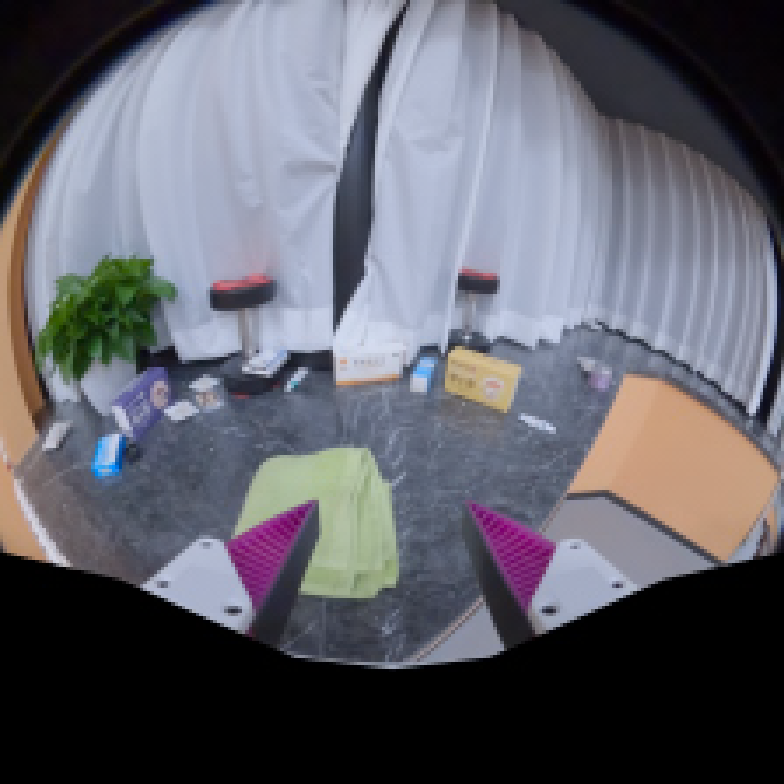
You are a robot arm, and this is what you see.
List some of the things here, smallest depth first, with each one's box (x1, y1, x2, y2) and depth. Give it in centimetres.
- green towel: [234, 448, 399, 598]; 32.1 cm
- purple box: [112, 368, 172, 441]; 52.6 cm
- black red stool: [210, 276, 280, 396]; 55.6 cm
- white card: [164, 402, 200, 424]; 59.5 cm
- yellow cardboard box: [444, 346, 522, 413]; 69.5 cm
- white card: [189, 374, 220, 392]; 71.0 cm
- blue white small box: [410, 357, 438, 392]; 73.7 cm
- white orange box: [332, 343, 406, 385]; 76.1 cm
- black red stool: [448, 270, 500, 354]; 81.8 cm

